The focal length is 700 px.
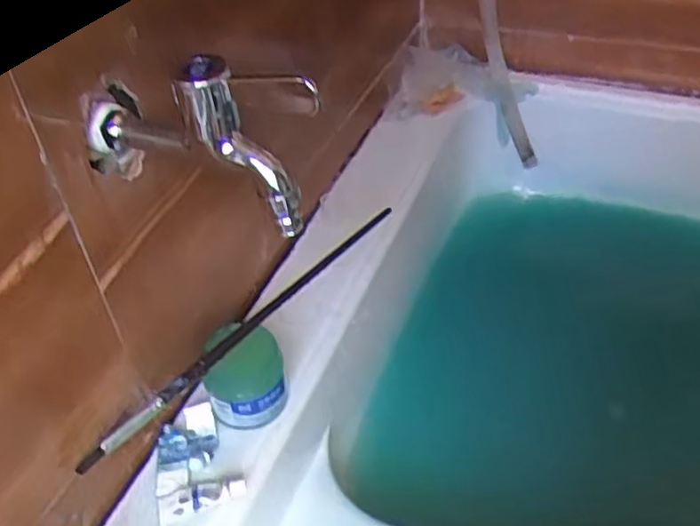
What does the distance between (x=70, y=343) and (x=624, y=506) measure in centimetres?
77.6

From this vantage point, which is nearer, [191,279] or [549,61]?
[191,279]

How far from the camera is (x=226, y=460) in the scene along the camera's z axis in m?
0.482

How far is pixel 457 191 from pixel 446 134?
7.1 cm

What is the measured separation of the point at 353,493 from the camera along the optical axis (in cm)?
86.4

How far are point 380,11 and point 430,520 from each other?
622 mm

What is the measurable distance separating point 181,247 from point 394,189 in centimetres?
34.1

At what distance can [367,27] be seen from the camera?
0.844m

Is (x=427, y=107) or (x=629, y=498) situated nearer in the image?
(x=427, y=107)

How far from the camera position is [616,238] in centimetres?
88.4

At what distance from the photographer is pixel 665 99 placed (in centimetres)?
82.1

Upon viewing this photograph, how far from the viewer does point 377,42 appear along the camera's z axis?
0.894m

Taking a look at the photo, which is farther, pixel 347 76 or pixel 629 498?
pixel 347 76

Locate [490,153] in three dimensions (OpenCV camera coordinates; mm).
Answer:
(175, -136, 868)

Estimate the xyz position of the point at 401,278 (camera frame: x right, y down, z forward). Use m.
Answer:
(0.065, 0.019, 0.871)

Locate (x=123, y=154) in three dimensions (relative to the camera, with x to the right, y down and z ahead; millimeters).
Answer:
(-128, -62, 395)

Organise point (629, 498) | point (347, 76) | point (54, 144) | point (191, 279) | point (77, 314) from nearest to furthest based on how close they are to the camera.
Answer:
1. point (54, 144)
2. point (77, 314)
3. point (191, 279)
4. point (629, 498)
5. point (347, 76)

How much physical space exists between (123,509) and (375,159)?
1.491 ft

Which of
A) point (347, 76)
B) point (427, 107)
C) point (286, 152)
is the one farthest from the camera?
point (347, 76)

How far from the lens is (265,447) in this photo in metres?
0.499

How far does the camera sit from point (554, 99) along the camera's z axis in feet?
2.742

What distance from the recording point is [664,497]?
2.954 feet

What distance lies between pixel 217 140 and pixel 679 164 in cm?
68.4
